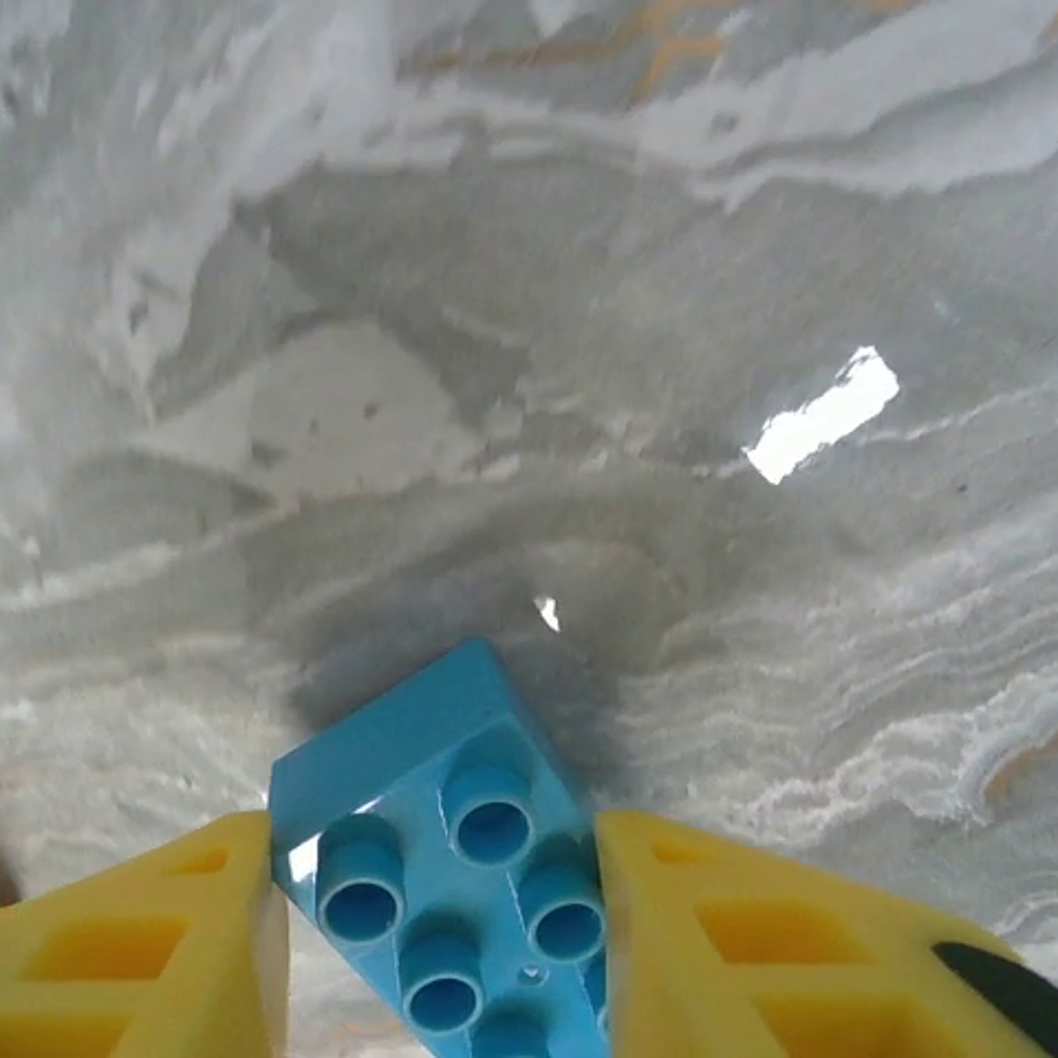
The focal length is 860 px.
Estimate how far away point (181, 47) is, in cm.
8.1
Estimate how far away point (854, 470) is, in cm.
9.4
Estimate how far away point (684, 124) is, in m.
0.08
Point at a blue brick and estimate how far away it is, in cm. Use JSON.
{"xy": [433, 825], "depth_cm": 9.0}
